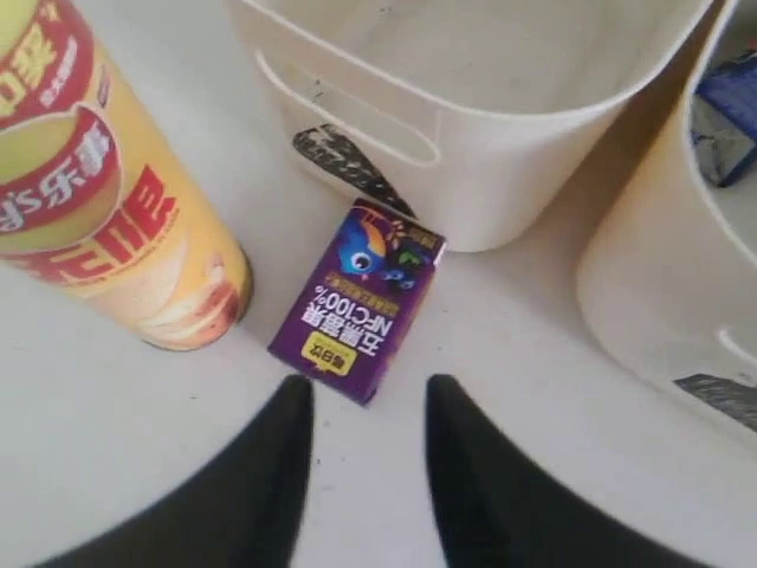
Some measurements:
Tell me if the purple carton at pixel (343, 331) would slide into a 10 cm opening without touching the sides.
yes
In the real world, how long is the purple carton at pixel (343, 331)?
8.5 cm
